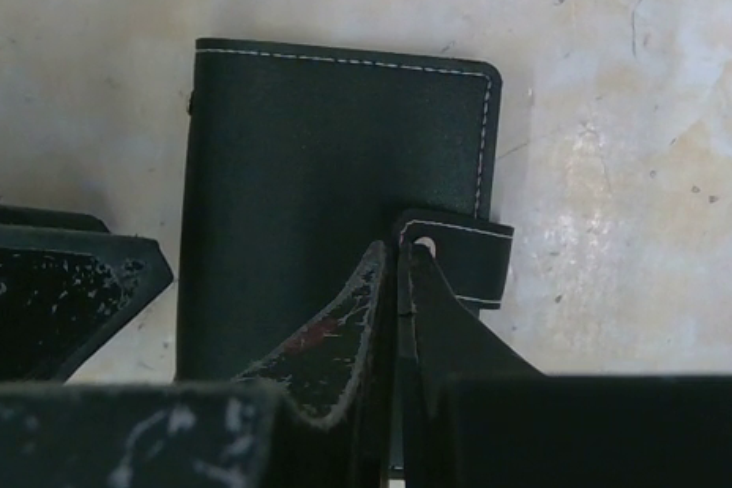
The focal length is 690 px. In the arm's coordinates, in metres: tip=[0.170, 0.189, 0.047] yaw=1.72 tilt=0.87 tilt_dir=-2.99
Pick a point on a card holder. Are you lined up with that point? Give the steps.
Card holder: at (321, 195)
Spot straight below the gripper: (404, 236)
Gap right in the image ≈ -0.021 m
Gap up in the image ≈ 0.011 m
Image right, in the arm's axes = (cos(yaw), sin(yaw)) = (cos(1.72), sin(1.72)) = (-0.149, 0.989)
Image up, in the arm's axes = (-sin(yaw), cos(yaw)) = (-0.989, -0.149)
Move = gap right * image right + gap up * image up = -0.021 * (-0.149, 0.989) + 0.011 * (-0.989, -0.149) = (-0.008, -0.022) m
New position = tip + move = (0.170, 0.189) + (-0.008, -0.022) = (0.162, 0.167) m
Length of the move = sqrt((-0.008)^2 + (-0.022)^2) = 0.023 m
Lined up (within 0.02 m)? 0.023 >= 0.02, so no
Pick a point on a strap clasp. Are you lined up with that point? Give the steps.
Strap clasp: at (459, 251)
Spot straight below the gripper: (404, 236)
Gap right in the image ≈ 0.015 m
Gap up in the image ≈ -0.003 m
Image right, in the arm's axes = (cos(yaw), sin(yaw)) = (cos(1.72), sin(1.72)) = (-0.149, 0.989)
Image up, in the arm's axes = (-sin(yaw), cos(yaw)) = (-0.989, -0.149)
Move = gap right * image right + gap up * image up = 0.015 * (-0.149, 0.989) + (-0.003) * (-0.989, -0.149) = (0.001, 0.015) m
New position = tip + move = (0.170, 0.189) + (0.001, 0.015) = (0.171, 0.204) m
Length of the move = sqrt(0.001^2 + 0.015^2) = 0.015 m
Lined up (within 0.02 m)? 0.015 < 0.02, so yes
